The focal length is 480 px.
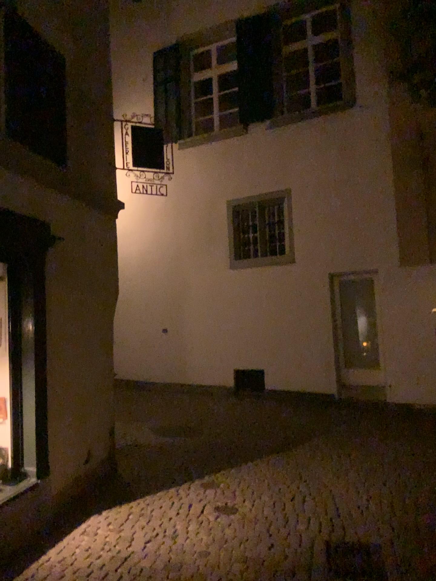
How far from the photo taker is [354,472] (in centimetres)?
480

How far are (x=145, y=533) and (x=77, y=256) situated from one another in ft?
8.12

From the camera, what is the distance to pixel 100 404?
4922 millimetres

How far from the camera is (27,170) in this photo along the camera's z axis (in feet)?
12.6

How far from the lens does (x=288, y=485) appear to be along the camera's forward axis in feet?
14.8

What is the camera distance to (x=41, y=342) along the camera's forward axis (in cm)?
390

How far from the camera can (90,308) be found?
4816 millimetres

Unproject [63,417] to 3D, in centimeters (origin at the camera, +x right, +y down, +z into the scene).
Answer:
(-133, 116, 419)

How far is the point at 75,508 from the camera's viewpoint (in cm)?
409

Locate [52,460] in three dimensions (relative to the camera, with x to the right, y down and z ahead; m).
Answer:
(-1.34, 1.44, 3.92)

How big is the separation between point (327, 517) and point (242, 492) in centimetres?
82

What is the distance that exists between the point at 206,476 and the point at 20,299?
8.18 ft

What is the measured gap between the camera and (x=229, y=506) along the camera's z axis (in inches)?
162

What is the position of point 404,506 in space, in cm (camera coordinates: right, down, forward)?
(159, 188, 409)

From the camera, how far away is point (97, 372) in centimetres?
489

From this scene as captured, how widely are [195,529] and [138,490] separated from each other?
974 millimetres
